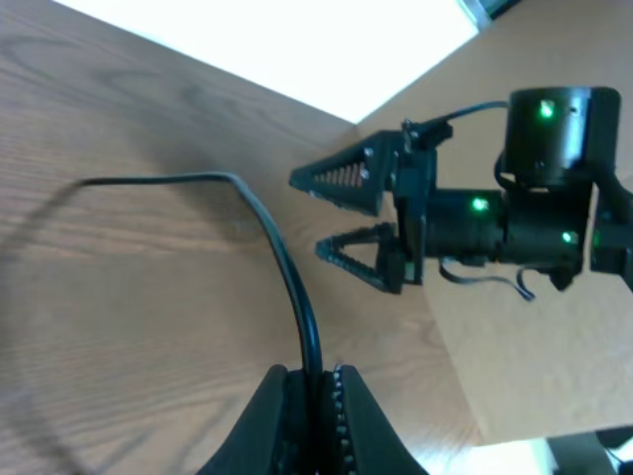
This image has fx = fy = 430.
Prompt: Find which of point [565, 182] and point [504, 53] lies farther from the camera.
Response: point [504, 53]

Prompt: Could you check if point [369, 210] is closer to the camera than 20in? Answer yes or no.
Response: yes

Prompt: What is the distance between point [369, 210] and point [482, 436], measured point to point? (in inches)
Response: about 33.9in

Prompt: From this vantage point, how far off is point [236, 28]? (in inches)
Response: about 26.9in

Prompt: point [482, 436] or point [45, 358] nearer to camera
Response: point [45, 358]

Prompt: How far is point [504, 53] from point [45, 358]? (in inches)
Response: about 37.6in

